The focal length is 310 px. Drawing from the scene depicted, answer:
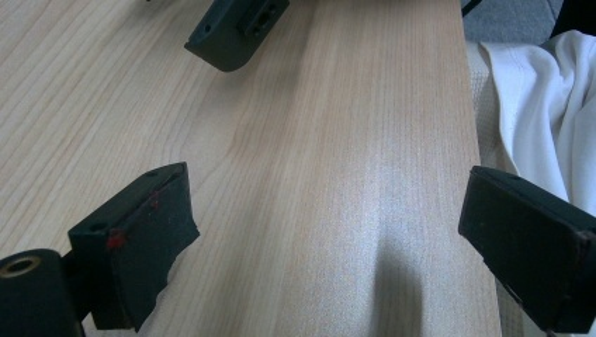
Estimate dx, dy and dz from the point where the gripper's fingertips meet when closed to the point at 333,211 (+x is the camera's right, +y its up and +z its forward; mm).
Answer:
(5, -10, 13)

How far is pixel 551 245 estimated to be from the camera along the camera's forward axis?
0.067 meters

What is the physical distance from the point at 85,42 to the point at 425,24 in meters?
0.202

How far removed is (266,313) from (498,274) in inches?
2.88

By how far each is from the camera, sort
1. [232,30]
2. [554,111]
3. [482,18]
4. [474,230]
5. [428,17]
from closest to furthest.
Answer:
[474,230] < [232,30] < [554,111] < [428,17] < [482,18]

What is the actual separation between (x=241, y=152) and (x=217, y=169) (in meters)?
0.013

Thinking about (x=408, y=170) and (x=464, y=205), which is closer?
(x=464, y=205)

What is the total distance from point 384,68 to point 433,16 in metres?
0.065

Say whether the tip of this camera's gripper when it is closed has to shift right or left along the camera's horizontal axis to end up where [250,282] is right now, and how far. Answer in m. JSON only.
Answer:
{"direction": "left", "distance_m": 0.027}

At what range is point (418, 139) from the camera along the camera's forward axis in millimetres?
147

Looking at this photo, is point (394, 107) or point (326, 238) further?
point (394, 107)

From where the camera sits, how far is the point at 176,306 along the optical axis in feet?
0.346

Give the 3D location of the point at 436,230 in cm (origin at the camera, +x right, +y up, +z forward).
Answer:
(5.7, -2.5, 12.5)

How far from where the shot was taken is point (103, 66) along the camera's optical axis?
16.0cm

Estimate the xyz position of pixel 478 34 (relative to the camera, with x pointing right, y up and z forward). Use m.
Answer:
(0.671, 0.501, 1.125)

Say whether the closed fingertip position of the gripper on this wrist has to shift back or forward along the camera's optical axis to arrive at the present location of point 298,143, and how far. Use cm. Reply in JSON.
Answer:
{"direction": "forward", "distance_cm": 2.9}

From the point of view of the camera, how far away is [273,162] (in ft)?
0.448

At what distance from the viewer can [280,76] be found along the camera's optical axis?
0.535 ft

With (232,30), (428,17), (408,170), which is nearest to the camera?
(232,30)

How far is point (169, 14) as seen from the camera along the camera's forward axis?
184 mm

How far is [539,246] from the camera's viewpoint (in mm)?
70

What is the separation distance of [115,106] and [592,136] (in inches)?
9.14

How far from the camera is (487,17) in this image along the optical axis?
1172mm

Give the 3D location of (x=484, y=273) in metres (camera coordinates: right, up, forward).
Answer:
(0.072, -0.040, 0.117)

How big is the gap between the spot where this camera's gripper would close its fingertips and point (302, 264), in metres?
0.030

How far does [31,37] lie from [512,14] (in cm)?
152.0

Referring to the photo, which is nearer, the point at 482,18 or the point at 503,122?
the point at 503,122
